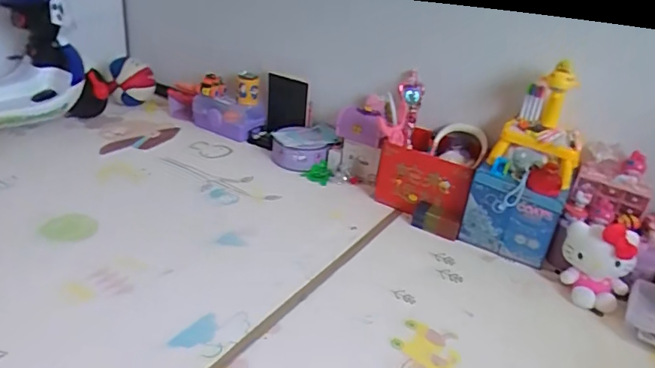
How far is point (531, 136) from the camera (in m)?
1.14
